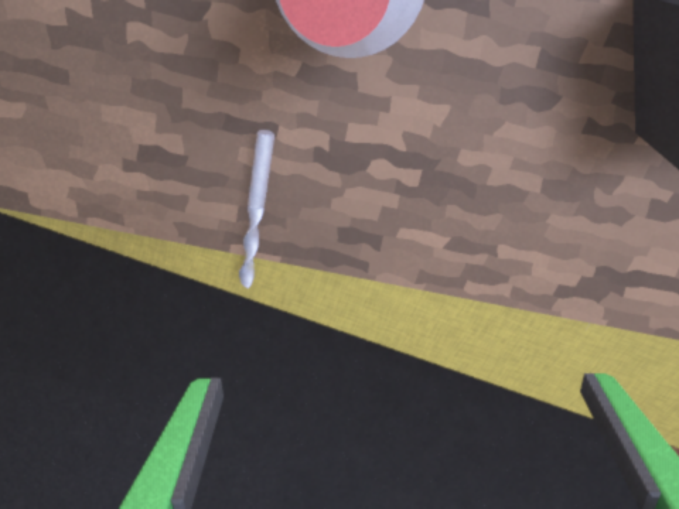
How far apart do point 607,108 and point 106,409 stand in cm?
56.7

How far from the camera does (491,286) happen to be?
35.9 centimetres

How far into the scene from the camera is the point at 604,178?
31.5 centimetres

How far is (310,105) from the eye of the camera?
312mm

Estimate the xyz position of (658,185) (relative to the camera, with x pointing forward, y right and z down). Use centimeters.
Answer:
(31.4, 18.6, -4.0)

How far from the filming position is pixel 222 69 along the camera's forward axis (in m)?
0.307

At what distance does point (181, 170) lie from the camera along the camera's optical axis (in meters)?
0.340

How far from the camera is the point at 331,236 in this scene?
35.3cm

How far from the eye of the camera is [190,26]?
297 millimetres

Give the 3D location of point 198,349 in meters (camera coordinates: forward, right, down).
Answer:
(0.728, -0.184, 0.125)

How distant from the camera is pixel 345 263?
1.187ft

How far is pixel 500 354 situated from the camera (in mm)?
390

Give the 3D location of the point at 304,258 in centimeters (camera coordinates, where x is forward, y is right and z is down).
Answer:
(36.3, -2.3, 0.2)

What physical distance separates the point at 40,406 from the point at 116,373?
0.086m

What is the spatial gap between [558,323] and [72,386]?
51.8 cm

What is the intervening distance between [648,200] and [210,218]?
268 millimetres
